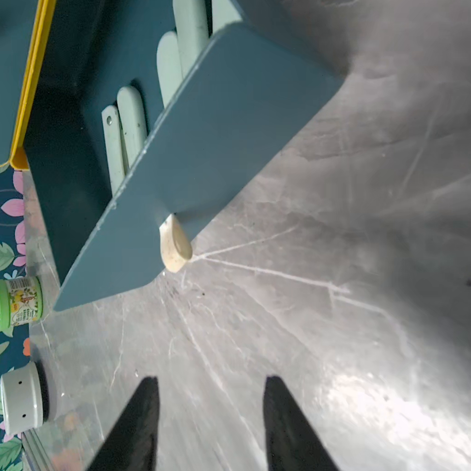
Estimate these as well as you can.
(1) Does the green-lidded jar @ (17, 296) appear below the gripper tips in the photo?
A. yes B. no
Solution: B. no
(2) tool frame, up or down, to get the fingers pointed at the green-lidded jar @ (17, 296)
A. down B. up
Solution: A. down
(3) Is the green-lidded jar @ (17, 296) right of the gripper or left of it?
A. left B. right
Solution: A. left
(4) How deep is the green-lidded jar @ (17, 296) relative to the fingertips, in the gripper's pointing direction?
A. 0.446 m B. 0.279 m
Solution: B. 0.279 m
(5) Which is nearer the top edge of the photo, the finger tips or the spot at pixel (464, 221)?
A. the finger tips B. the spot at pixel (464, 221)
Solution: B. the spot at pixel (464, 221)
